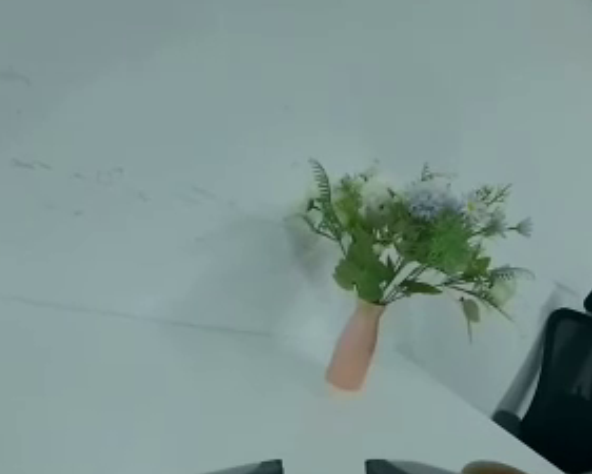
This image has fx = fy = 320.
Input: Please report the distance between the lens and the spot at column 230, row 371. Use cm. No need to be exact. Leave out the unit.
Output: 38
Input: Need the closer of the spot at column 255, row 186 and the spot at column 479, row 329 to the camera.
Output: spot at column 255, row 186
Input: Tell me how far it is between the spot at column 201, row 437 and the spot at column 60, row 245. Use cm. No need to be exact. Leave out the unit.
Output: 34
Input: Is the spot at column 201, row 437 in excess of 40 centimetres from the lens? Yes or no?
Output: No
